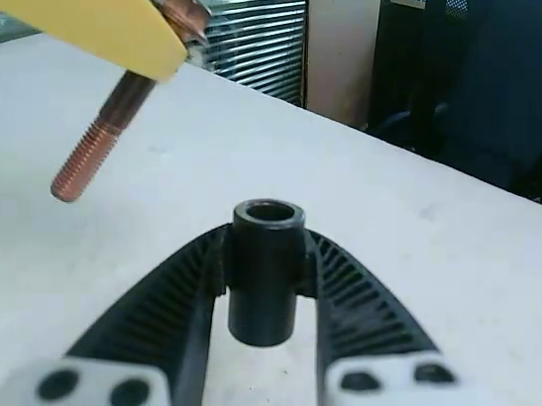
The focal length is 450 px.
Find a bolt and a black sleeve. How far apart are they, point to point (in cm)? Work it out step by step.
Bolt: at (121, 119), depth ~ 15.0 cm
Black sleeve: at (266, 272), depth ~ 12.4 cm
Offset in the image plane ~ 6.7 cm
Depth offset = 15.0 - 12.4 = 2.6 cm
Distance = sqrt(offset in the image plane**2 + depth offset**2) = sqrt(6.7**2 + 2.6**2) = 7.2 cm
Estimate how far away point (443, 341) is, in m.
0.270
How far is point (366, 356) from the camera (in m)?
0.079
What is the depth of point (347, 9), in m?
1.574
